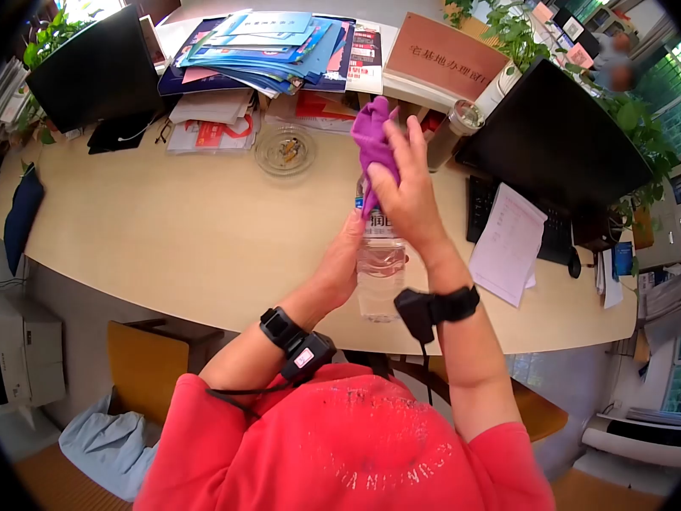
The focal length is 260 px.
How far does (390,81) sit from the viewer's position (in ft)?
1.365

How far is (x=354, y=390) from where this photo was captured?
0.796 ft

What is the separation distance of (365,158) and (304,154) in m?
0.299

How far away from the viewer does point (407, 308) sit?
0.287 meters

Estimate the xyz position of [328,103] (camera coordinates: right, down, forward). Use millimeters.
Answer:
(-33, -372, 568)

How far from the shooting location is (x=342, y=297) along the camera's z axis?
31.4 cm

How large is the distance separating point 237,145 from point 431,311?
1.706ft

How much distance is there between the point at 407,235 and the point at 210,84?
47.3cm

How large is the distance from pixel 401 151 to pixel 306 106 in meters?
0.420

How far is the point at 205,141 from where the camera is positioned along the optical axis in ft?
1.686

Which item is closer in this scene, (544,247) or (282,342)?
(282,342)

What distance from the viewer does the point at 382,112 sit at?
277 millimetres

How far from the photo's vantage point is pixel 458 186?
0.592 m

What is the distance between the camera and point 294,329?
0.961ft

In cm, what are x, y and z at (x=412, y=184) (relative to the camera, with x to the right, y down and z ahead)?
(7.3, -7.2, 25.4)

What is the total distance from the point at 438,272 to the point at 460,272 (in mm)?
25

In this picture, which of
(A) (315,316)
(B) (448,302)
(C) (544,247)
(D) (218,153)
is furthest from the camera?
(C) (544,247)

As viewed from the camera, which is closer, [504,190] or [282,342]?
[282,342]

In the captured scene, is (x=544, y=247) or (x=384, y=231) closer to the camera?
(x=384, y=231)

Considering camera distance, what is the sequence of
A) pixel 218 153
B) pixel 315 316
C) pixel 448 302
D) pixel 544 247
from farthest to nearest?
pixel 544 247 > pixel 218 153 > pixel 315 316 > pixel 448 302

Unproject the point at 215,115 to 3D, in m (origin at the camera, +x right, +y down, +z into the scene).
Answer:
(-0.281, -0.308, 0.476)

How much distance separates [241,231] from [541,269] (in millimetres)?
757

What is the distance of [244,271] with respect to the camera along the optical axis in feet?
1.655
